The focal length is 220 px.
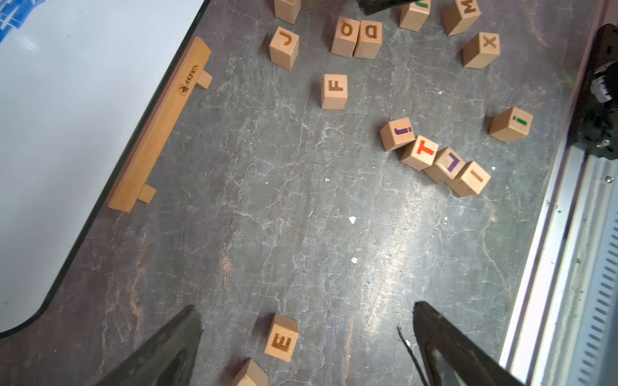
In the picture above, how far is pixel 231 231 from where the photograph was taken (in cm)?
27.3

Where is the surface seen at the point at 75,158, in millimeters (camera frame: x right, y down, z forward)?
(-206, -28, 193)

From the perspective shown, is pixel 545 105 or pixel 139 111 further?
pixel 545 105

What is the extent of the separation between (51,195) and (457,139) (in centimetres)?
45.7

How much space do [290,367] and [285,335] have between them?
0.06m

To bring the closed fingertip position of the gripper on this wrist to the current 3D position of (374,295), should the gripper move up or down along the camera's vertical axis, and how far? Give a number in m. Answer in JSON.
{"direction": "down", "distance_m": 0.073}

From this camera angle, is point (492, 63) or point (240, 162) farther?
point (492, 63)

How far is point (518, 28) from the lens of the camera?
1.109 feet

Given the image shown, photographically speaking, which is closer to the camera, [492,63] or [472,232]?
[472,232]

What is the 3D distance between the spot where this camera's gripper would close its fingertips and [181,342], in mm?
49

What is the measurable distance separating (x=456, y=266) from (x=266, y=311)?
0.25 metres

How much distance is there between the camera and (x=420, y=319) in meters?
0.09

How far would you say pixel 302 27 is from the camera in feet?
1.03

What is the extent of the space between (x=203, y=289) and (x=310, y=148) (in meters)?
0.21

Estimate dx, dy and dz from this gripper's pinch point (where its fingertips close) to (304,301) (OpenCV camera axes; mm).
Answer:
(-2, 77, 173)

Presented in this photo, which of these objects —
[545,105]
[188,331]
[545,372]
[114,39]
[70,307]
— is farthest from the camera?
[545,105]

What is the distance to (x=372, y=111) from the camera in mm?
305

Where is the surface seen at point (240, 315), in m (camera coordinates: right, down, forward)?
(-0.079, 0.140, 0.262)

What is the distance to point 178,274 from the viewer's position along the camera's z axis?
0.26 metres

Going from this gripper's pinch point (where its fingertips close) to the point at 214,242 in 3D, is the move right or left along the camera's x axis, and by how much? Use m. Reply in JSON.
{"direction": "left", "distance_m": 0.114}

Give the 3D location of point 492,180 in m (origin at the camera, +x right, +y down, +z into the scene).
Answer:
(0.262, -0.014, 0.305)

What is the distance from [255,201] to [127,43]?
0.19 meters

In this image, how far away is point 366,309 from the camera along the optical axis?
0.893ft

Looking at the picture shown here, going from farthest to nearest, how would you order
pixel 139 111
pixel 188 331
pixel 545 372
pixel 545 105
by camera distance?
pixel 545 105
pixel 545 372
pixel 139 111
pixel 188 331

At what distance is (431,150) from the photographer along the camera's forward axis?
0.895 feet

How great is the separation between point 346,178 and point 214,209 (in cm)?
17.5

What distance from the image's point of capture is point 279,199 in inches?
11.08
